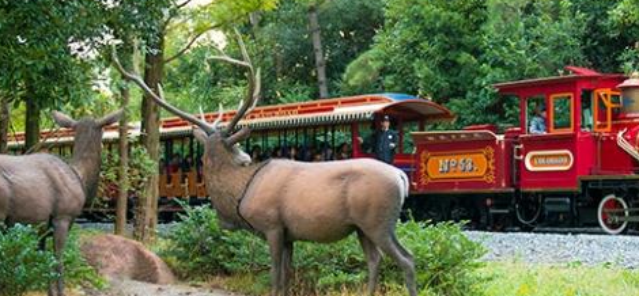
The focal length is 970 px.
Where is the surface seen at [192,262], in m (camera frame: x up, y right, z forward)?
(-1.14, -1.26, 9.72)

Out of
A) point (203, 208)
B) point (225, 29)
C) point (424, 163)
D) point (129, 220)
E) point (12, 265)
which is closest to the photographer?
point (12, 265)

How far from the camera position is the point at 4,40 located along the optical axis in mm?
8304

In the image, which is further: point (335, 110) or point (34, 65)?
point (335, 110)

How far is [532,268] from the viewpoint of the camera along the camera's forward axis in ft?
32.2

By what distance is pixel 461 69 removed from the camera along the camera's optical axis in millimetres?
24055

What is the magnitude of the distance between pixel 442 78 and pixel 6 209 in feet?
58.6

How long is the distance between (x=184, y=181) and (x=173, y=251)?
1094 centimetres

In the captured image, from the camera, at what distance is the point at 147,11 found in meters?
10.3

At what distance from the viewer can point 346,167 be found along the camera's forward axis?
656 cm

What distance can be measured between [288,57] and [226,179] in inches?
963

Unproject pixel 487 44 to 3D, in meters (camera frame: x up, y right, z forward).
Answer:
(2.36, 3.81, 21.96)

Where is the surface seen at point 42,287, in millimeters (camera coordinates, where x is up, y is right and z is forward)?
(-845, -1670, 5995)

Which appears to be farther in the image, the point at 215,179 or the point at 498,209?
the point at 498,209

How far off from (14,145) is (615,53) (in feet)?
43.6

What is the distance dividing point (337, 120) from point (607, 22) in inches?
244

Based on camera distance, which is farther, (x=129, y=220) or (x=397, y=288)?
(x=129, y=220)

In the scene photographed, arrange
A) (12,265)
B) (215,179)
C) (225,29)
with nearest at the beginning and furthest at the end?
1. (12,265)
2. (215,179)
3. (225,29)

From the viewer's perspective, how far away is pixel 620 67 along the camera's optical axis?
20384mm

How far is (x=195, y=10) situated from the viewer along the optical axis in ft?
45.2

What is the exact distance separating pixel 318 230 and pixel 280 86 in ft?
79.1

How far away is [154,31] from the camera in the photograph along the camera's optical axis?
34.8 ft

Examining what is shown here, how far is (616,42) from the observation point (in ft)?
68.0
